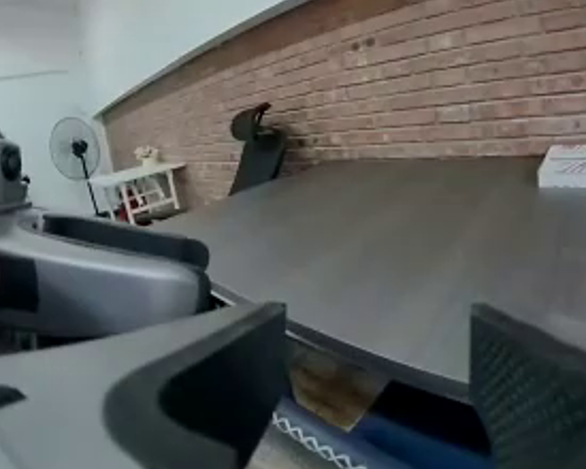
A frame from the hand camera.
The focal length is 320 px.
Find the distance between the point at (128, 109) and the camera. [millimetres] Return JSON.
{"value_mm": 3131}

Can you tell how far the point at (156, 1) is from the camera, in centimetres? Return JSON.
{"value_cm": 174.6}

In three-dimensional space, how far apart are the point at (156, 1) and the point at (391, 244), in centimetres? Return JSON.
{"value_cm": 222.1}

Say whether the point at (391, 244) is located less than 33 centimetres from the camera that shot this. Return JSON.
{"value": false}

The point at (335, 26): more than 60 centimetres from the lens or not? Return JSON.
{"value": true}

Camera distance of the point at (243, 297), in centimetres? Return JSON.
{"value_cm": 48.6}

